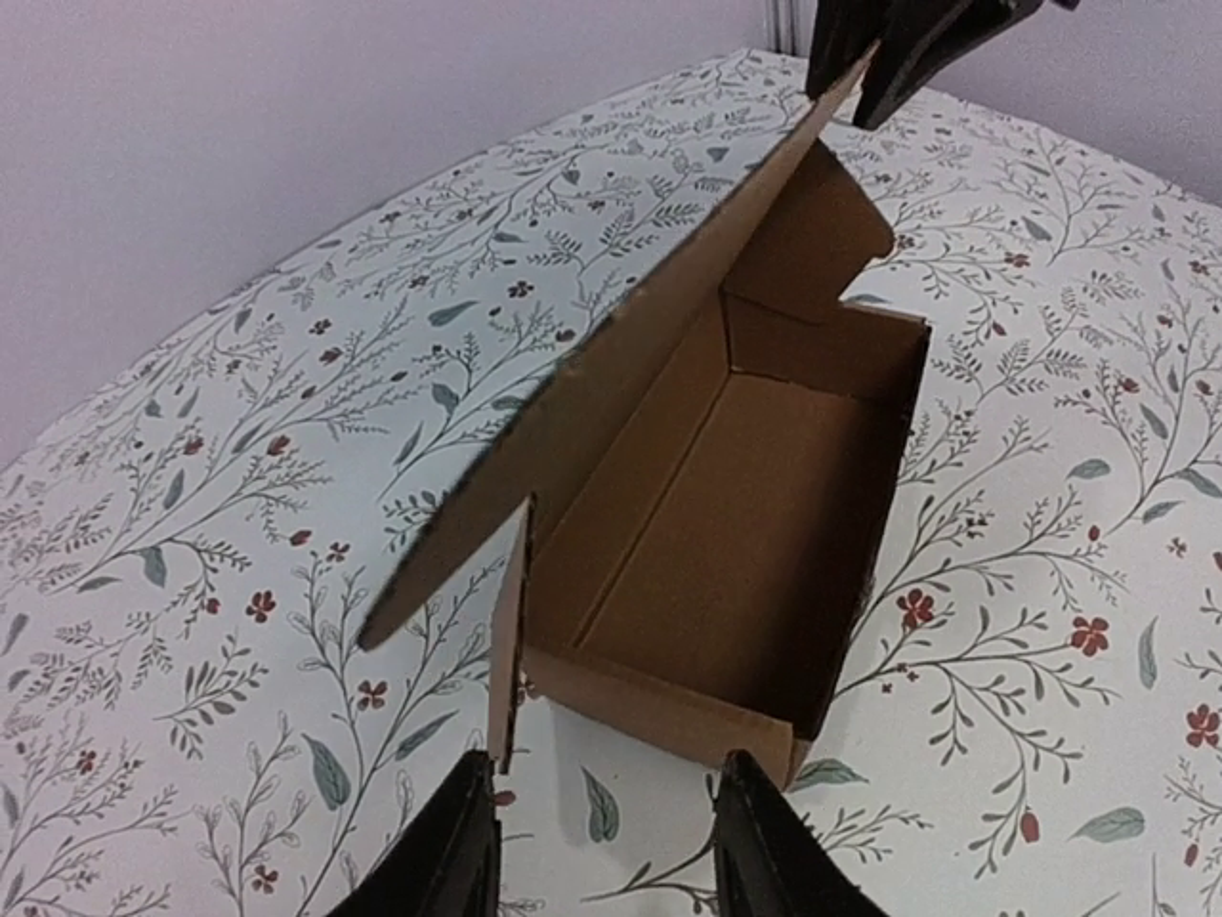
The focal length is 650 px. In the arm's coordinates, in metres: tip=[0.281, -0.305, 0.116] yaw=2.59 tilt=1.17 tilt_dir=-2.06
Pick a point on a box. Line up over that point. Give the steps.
Box: pixel (701, 467)
Spot straight below the gripper: (662, 857)
Gap right in the image ≈ 0.024 m
Gap up in the image ≈ 0.154 m
Image right, in the arm's axes = (cos(yaw), sin(yaw)) = (cos(2.59), sin(2.59)) = (-0.852, 0.524)
Image up, in the arm's axes = (-sin(yaw), cos(yaw)) = (-0.524, -0.852)
Move = gap right * image right + gap up * image up = 0.024 * (-0.852, 0.524) + 0.154 * (-0.524, -0.852) = (-0.101, -0.119) m
New position = tip + move = (0.281, -0.305) + (-0.101, -0.119) = (0.180, -0.424) m
Distance to move = sqrt((-0.101)^2 + (-0.119)^2) = 0.156 m
Lined up to begin with (within 0.02 m)? 0.156 >= 0.02, so no
